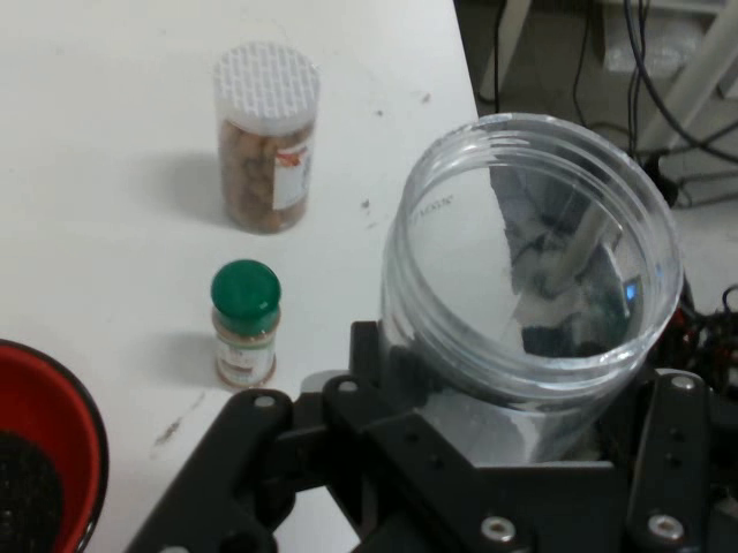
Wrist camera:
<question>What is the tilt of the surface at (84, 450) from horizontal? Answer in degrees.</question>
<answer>67 degrees</answer>
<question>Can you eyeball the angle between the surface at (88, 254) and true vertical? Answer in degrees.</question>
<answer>90 degrees</answer>
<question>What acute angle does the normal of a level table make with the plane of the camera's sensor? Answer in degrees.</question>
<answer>57 degrees</answer>
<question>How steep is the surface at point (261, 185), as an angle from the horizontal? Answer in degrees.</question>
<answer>89 degrees</answer>
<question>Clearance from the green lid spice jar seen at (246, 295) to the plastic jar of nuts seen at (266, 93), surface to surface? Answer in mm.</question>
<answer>89 mm</answer>
